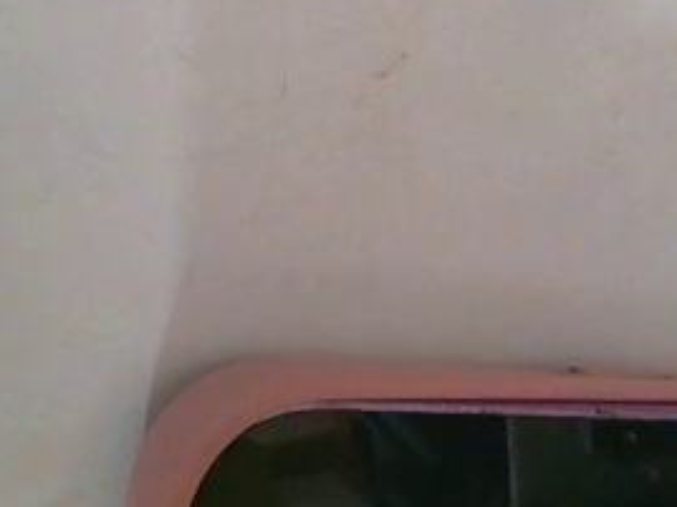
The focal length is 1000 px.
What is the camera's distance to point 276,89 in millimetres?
95

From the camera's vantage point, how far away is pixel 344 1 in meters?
0.097

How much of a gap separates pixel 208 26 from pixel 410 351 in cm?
4.0

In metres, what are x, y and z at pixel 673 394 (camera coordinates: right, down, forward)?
(0.040, 0.017, 0.118)

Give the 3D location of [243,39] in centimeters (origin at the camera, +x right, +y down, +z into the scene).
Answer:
(-0.9, -2.0, 9.3)

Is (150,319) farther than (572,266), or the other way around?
(572,266)

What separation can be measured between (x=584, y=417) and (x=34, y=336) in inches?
2.20

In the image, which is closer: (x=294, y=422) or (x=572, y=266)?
(x=294, y=422)

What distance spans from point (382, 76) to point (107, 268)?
3.4 cm

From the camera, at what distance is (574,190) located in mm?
115

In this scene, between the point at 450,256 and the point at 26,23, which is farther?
the point at 450,256

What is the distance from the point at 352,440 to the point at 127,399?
0.069 ft

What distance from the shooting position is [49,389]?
8.6 cm

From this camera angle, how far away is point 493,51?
10.7 centimetres

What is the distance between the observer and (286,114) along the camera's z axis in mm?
95

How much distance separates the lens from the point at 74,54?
8.5cm

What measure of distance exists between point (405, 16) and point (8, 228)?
4.4 cm

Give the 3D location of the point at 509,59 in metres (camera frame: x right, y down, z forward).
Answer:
(0.018, -0.020, 0.108)

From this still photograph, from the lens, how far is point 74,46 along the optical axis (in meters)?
0.085

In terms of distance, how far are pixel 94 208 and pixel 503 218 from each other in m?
0.046

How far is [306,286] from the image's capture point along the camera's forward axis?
9.9cm
